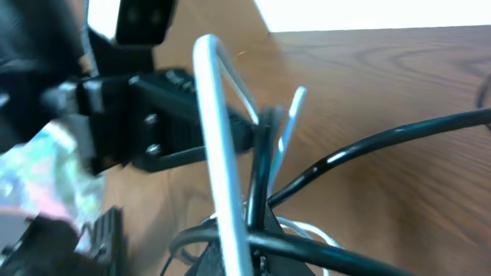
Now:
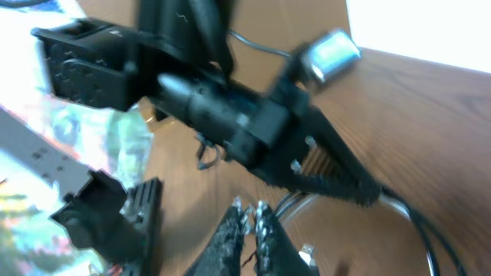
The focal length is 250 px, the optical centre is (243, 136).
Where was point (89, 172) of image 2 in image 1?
[26, 220]
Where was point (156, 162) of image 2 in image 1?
[112, 193]
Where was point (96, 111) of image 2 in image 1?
[33, 162]
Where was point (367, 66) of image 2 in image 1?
[284, 47]
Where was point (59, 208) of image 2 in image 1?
[1, 264]
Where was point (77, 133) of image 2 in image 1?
[21, 190]
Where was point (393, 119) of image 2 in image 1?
[308, 87]
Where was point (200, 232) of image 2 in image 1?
[164, 241]
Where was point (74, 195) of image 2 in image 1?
[14, 247]
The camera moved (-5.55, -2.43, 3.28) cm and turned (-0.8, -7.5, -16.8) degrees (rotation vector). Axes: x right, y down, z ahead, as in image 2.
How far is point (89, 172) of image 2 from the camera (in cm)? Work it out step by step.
Match in image 1: (26, 220)
Lens distortion: small
Corrected for the turn = (26, 220) rotated by (0.8, 7.5, 16.8) degrees = (66, 153)
Shift in x = 66 - 89 = -23 px
Pixels from centre = 66 - 243 = -177 px
Depth = (focal length × move right - pixels from centre × move ahead) / shift = (250 × (-5.55) - (-177) × 3.28) / (-23) = (-1387.5 - (-580.56)) / (-23) = -806.94 / (-23) = 35.1 cm
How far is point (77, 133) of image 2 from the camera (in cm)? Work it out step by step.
Match in image 1: (21, 190)
Lens distortion: small
Corrected for the turn = (21, 190) rotated by (0.8, 7.5, 16.8) degrees = (69, 126)
Shift in x = 69 - 77 = -8 px, too small to triangulate
Estimated depth ≈ 88.0 cm
